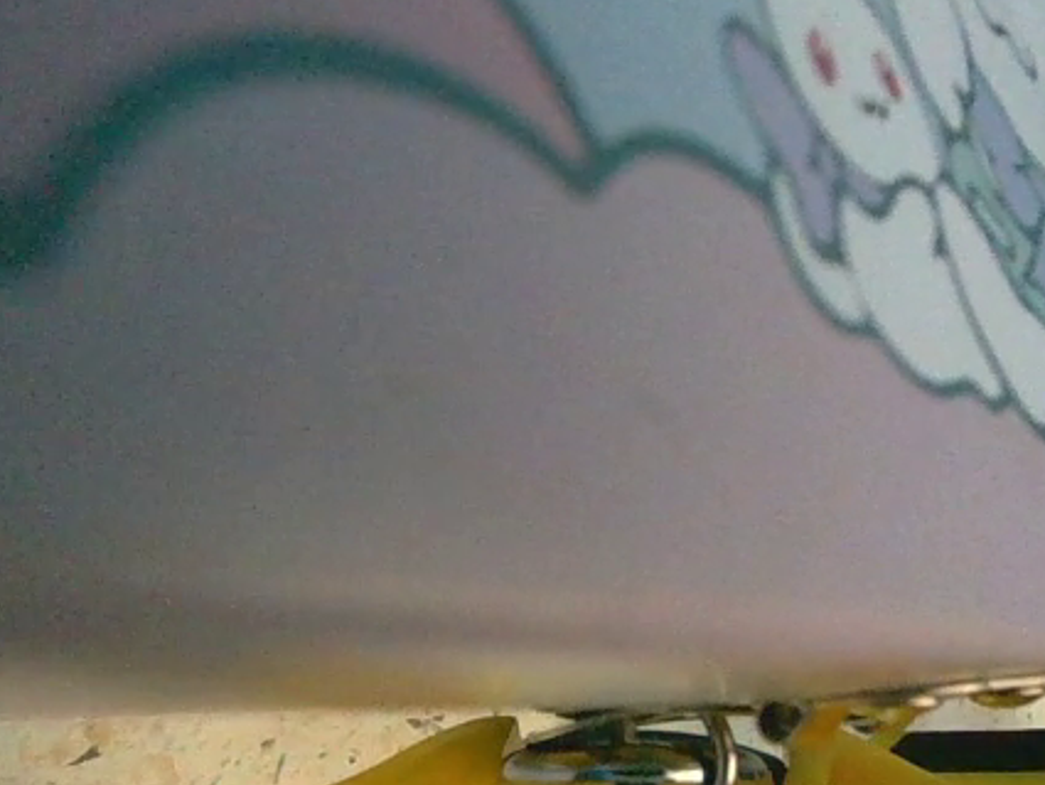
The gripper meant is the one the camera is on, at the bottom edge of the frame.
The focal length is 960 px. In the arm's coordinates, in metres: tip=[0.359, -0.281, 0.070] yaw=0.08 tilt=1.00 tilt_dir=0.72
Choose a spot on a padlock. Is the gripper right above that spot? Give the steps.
Padlock: pixel (615, 771)
Going straight down, the gripper lands at: (316, 695)
Error right in the image ≈ -0.014 m, ignoring height (the point only appears right of the landing spot because of the viewpoint)
Error up in the image ≈ 0.005 m, ignoring height (the point only appears below the landing spot because of the viewpoint)
Image right, in the arm's axes = (cos(yaw), sin(yaw)) = (cos(0.08), sin(0.08)) = (0.997, 0.080)
Image up, in the arm's axes = (-sin(yaw), cos(yaw)) = (-0.080, 0.997)
Move = error right × image right + error up × image up = -0.014 × (0.997, 0.080) + 0.005 × (-0.080, 0.997) = (-0.014, 0.004) m
Goal = tip + move = (0.359, -0.281) + (-0.014, 0.004) = (0.345, -0.277) m
Distance to move = √((-0.014)² + 0.004²) = 0.015 m
Lined up (within 0.02 m)? 0.015 < 0.02, so yes
